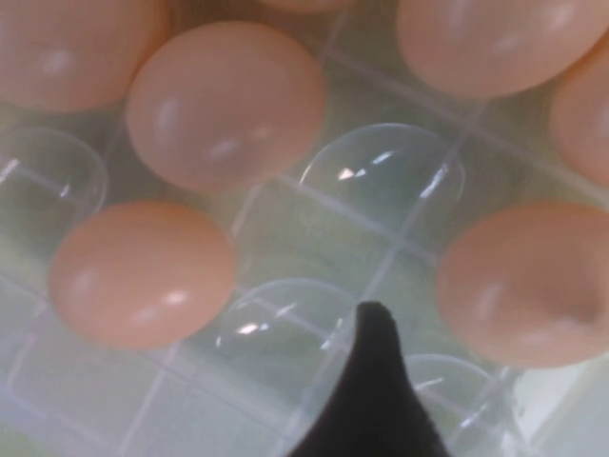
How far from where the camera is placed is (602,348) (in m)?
0.141

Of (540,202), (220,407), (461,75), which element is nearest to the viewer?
(461,75)

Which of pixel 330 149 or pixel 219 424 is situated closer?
pixel 330 149

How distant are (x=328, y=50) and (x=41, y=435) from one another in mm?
176

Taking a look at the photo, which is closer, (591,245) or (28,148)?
(591,245)

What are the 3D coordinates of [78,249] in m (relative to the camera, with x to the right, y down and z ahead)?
(-0.056, 0.004, 0.148)

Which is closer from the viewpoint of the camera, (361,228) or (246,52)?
(246,52)

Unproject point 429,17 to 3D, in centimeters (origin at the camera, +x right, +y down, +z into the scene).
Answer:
(2.8, -4.6, 12.4)

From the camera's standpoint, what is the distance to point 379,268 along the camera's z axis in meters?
0.175

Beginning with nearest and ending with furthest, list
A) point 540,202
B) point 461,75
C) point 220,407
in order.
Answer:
point 461,75
point 540,202
point 220,407

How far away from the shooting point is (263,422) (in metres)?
0.204

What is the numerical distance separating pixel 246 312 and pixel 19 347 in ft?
0.292

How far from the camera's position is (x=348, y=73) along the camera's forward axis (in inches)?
6.39

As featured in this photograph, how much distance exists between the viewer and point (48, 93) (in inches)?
5.54

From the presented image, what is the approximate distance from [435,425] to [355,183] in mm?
87

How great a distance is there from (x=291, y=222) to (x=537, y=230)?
69mm

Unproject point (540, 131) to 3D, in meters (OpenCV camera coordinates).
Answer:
(0.065, -0.028, 0.155)

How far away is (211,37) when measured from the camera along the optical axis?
13.1 cm

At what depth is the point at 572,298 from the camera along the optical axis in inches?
5.44

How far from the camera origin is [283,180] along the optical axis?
0.172 metres

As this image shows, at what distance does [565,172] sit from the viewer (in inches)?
6.19

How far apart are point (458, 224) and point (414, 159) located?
0.074 ft

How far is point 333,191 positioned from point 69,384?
124 mm
